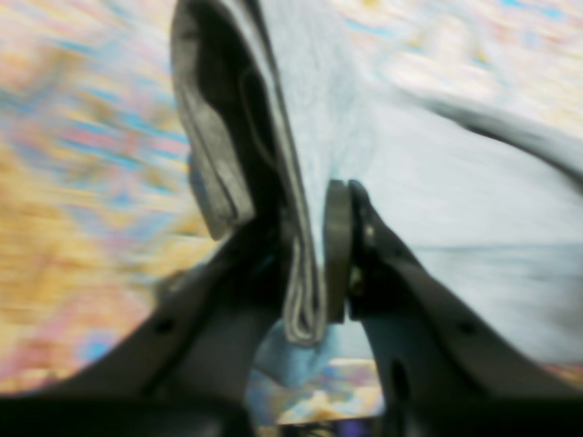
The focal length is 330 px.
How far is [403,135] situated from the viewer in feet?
0.689

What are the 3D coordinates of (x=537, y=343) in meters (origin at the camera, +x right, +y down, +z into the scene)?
(0.161, 0.082, 0.199)

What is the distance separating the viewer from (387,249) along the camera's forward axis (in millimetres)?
87

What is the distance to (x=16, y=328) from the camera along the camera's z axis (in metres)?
0.175

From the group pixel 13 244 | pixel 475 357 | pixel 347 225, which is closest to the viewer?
pixel 475 357

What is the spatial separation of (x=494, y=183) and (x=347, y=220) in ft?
0.568

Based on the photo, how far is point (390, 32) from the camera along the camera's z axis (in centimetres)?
20.8

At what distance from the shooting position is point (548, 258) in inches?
8.03

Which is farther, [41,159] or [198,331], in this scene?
[41,159]

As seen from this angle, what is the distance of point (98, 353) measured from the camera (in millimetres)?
179

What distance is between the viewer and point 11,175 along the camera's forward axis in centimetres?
17.8

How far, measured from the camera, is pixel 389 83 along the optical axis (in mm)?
207

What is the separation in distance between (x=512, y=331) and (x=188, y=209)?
214mm

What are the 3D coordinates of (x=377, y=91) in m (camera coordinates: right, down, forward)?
(0.055, -0.081, 0.206)

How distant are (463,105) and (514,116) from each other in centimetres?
4.0

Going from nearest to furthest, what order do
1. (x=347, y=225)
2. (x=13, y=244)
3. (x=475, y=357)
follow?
(x=475, y=357)
(x=347, y=225)
(x=13, y=244)

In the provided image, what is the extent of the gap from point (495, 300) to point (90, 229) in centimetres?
24.1

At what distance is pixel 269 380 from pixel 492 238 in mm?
165

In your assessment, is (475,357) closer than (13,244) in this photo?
Yes

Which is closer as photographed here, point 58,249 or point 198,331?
point 198,331

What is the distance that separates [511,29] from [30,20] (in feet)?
0.970

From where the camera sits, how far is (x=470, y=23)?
0.216 m

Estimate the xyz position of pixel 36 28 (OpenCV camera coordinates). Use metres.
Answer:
(-0.131, -0.099, 0.183)
